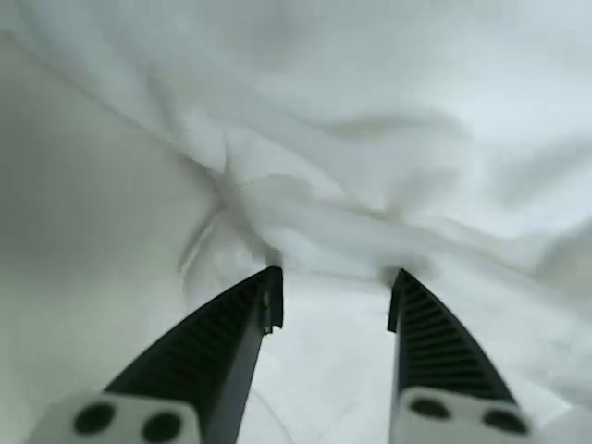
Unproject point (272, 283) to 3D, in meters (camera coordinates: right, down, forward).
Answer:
(-0.010, 0.018, 0.126)

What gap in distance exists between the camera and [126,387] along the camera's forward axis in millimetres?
82

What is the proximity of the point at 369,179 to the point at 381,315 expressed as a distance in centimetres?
5.0

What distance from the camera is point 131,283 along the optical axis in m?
0.144

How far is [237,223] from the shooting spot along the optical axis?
0.133 m

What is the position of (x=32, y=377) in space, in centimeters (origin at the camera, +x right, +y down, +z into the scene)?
(-10.4, 5.9, 15.9)

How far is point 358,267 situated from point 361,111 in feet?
0.165

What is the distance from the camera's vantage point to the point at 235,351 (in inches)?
3.79

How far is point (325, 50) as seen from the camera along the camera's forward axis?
11.7 cm

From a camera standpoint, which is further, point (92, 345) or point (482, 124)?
point (92, 345)

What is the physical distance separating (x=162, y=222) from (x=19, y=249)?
49 millimetres

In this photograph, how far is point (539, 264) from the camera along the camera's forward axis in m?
0.141

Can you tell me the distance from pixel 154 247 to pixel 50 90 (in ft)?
0.181

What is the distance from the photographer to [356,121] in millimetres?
125

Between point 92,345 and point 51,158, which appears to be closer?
point 51,158

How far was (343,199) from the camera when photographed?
13.1 cm

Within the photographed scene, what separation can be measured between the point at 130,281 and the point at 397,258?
0.091 metres

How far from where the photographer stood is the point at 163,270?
0.466ft

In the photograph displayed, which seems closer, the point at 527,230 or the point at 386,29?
the point at 386,29

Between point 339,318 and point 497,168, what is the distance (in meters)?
0.072

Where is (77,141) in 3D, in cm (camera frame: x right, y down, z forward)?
(-6.8, -2.4, 12.5)
